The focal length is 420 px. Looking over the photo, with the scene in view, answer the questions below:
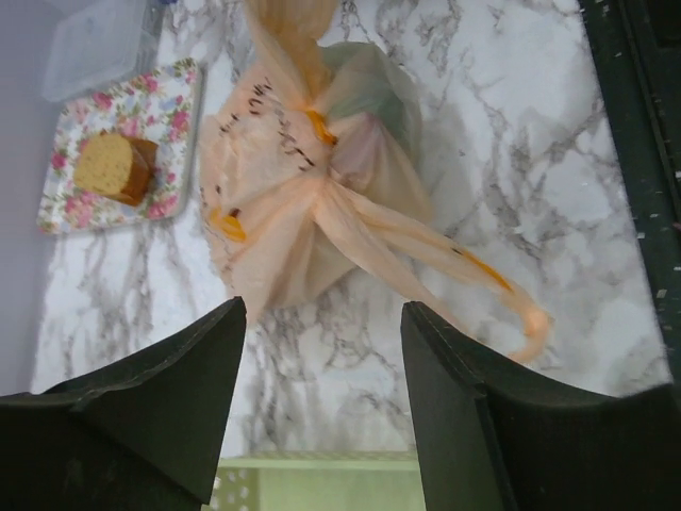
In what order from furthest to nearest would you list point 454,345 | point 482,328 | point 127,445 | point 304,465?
point 482,328 → point 304,465 → point 454,345 → point 127,445

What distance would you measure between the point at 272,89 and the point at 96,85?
0.507m

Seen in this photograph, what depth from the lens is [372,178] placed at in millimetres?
231

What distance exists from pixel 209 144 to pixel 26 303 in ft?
1.646

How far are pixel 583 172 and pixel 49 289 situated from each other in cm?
67.3

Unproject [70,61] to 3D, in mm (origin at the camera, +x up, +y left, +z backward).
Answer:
(305, 417, -631)

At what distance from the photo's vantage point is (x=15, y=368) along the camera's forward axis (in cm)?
56.5

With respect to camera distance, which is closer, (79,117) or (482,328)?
(482,328)

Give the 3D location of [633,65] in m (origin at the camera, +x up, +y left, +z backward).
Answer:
(0.146, -0.217, -0.309)

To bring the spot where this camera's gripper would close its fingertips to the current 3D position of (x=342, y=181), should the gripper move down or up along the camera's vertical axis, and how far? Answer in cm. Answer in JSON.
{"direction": "up", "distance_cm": 6.2}

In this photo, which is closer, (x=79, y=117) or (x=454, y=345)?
(x=454, y=345)

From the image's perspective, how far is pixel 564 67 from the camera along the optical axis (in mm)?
328

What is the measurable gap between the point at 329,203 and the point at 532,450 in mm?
190

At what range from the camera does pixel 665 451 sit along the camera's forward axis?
0.117ft

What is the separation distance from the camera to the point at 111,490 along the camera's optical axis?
67 mm

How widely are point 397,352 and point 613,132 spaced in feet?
0.765

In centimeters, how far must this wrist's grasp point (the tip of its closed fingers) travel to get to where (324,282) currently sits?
16.1

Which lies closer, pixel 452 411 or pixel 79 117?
pixel 452 411

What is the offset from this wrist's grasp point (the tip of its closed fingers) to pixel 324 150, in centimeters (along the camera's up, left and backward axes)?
(7.8, 0.4, -7.4)

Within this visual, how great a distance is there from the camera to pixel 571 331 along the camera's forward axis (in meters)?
0.288

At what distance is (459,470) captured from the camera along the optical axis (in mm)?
84

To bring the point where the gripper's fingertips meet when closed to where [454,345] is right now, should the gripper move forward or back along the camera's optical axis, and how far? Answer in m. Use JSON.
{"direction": "back", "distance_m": 0.049}

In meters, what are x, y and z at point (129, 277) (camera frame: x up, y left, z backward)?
(-0.021, 0.267, -0.516)

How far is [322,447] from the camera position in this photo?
1.158 feet

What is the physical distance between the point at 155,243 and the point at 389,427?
355 mm

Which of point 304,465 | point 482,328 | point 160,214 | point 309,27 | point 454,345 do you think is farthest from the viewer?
point 160,214

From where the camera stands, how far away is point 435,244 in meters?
0.231
